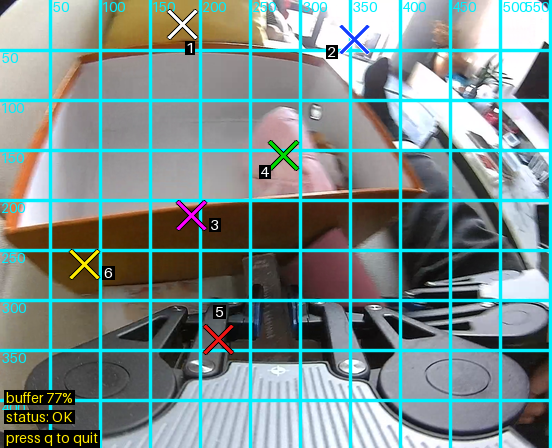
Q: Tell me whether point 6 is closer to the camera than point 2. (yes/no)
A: yes
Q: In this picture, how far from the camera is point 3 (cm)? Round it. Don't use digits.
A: eleven centimetres
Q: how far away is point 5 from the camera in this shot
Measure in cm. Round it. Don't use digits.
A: seven centimetres
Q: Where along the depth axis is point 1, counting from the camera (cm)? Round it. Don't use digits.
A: forty-four centimetres
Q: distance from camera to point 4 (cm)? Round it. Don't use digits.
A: twenty-one centimetres
